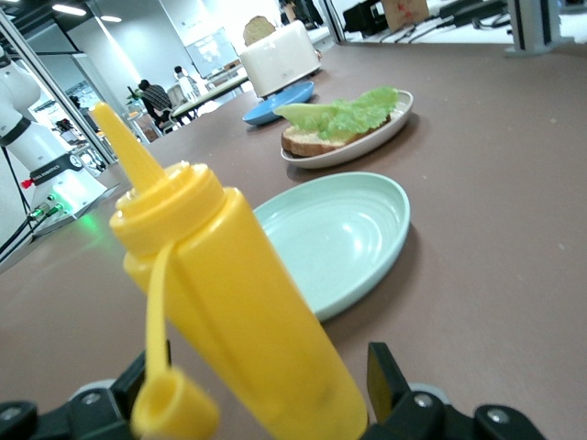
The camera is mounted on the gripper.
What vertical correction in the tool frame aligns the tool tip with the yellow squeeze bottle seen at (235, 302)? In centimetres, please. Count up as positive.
3.9
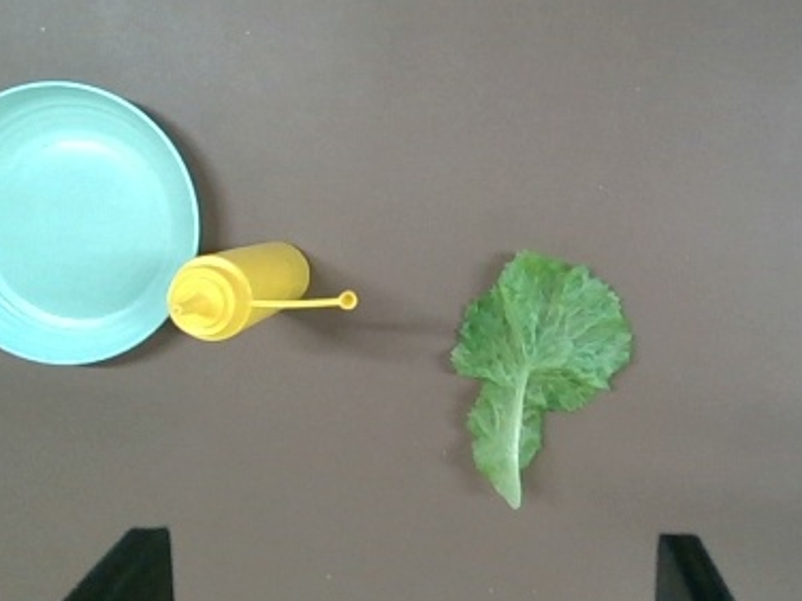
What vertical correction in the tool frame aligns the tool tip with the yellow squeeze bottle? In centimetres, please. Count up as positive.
0.6
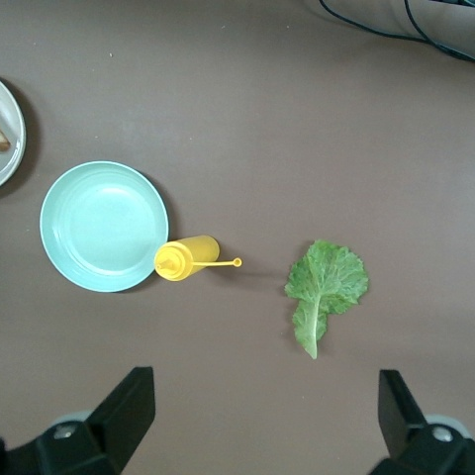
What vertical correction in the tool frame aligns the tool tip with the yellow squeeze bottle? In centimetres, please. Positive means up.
0.5
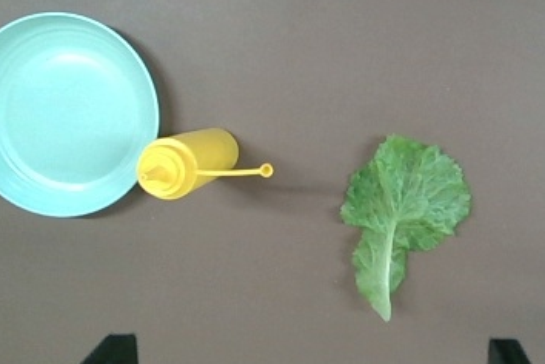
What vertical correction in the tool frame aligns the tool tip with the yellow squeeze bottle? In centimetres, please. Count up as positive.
0.5
